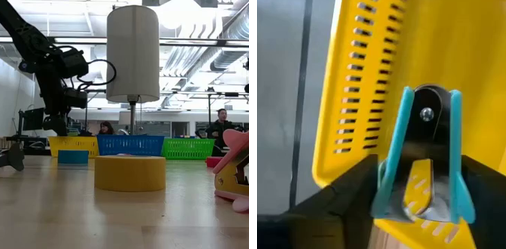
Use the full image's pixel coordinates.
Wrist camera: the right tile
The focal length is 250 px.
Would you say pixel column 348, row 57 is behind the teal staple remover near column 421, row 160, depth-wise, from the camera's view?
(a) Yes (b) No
(a)
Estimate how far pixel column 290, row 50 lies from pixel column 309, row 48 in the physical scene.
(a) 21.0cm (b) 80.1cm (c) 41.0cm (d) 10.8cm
(a)
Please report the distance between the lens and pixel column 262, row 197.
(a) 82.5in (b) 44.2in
(a)
